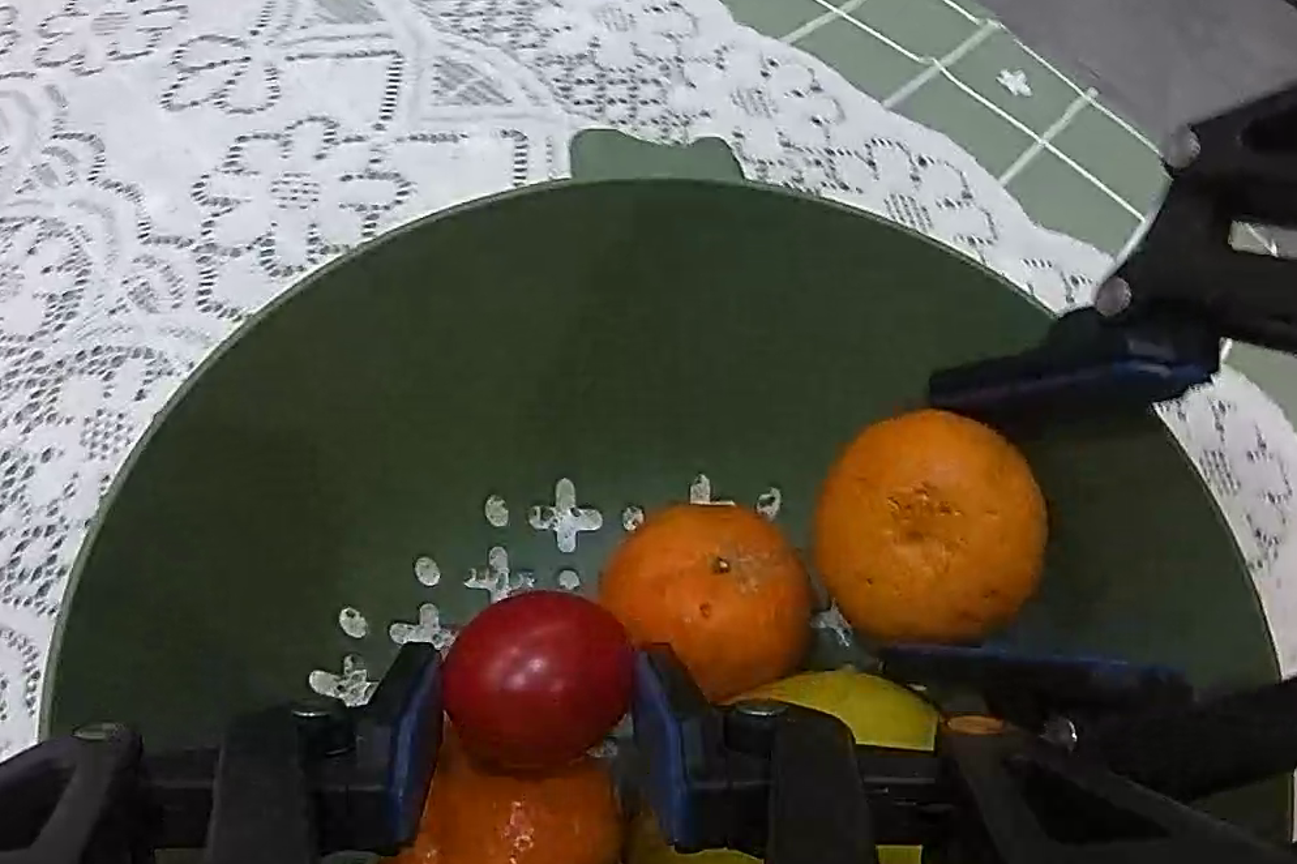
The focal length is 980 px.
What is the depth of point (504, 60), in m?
0.32
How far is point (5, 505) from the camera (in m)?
0.23
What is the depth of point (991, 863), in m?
0.07
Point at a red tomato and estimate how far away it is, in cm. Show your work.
Pixel: (539, 675)
Edges: (538, 591), (538, 770)
Size in the image = 770 − 591 = 179 px
Actual size ≈ 2.9 cm
Distance from the camera = focal length × actual size / size in the image = 980 × 2.9 / 179 = 15.9 cm
